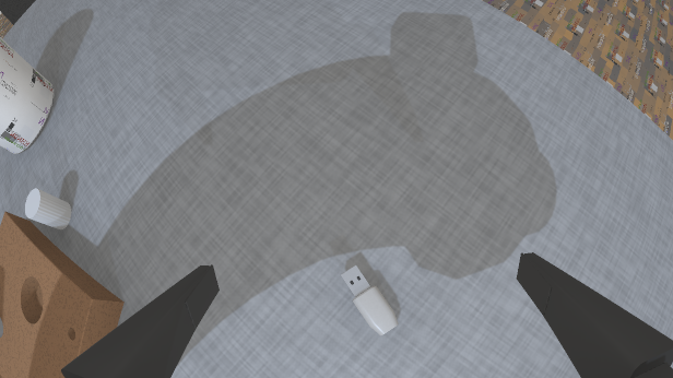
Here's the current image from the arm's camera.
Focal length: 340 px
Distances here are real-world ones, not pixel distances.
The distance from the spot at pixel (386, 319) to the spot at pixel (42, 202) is 212 millimeters.
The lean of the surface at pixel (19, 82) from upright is 0 deg.
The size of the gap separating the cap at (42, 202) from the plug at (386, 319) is 189 millimeters.
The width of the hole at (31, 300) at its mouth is 29 millimeters.
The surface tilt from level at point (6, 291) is 0 deg.
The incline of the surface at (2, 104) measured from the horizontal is 90 deg.
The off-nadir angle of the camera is 19 deg.
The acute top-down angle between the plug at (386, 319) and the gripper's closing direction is 58 deg.
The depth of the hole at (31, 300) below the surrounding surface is 13 millimeters.
